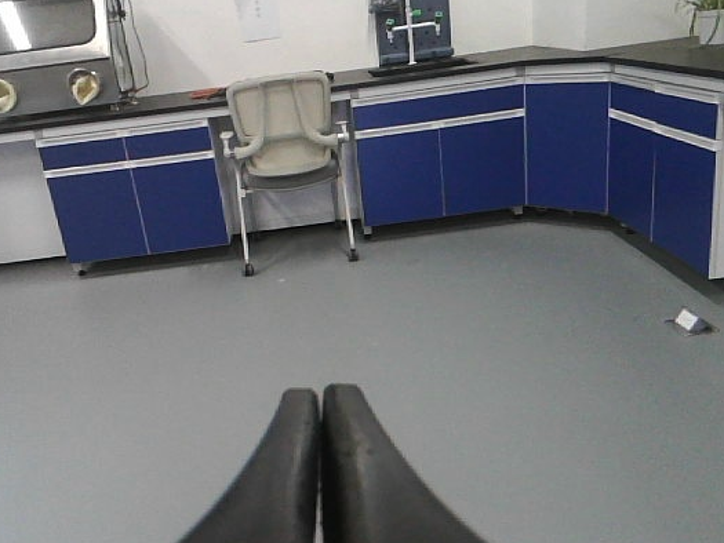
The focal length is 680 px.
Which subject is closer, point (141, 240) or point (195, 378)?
point (195, 378)

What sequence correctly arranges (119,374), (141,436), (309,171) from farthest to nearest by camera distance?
(309,171) → (119,374) → (141,436)

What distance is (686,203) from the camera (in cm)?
242.3

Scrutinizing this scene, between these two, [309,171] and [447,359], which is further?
[309,171]

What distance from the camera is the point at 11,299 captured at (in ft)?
9.97

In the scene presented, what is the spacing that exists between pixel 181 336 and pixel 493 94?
5.761 ft

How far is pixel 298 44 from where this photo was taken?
3.60 meters

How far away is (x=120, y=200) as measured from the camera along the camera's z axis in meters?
3.08

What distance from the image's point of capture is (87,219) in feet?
10.16

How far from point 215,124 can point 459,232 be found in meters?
1.26

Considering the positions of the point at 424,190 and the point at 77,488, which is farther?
the point at 424,190

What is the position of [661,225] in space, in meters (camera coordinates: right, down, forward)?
(1.106, -0.173, 2.620)

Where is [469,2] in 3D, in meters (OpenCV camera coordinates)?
(0.564, -1.424, 3.633)

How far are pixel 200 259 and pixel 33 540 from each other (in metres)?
1.89

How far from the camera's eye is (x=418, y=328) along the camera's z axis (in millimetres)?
2368

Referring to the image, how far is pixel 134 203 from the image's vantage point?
10.167 ft

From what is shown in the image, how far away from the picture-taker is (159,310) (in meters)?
2.75

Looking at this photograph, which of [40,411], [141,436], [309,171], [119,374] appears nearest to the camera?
[141,436]

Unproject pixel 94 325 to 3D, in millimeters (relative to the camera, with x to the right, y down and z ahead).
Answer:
(-1062, 217, 2657)

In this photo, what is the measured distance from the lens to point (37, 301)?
2.99m

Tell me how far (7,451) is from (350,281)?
1.43m

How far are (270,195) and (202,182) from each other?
49.6cm

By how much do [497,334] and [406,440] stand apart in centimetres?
64.6
